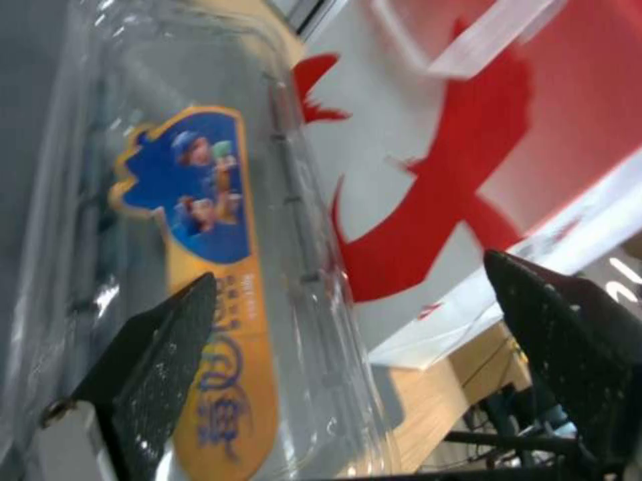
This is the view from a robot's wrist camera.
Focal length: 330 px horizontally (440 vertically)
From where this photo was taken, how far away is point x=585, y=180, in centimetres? 21.7
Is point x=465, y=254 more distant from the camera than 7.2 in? Yes
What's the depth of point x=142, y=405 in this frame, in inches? 2.9
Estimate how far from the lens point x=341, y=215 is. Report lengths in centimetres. 32.3
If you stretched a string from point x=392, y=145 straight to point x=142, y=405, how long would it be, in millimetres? 264
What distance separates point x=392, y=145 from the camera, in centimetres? 29.6
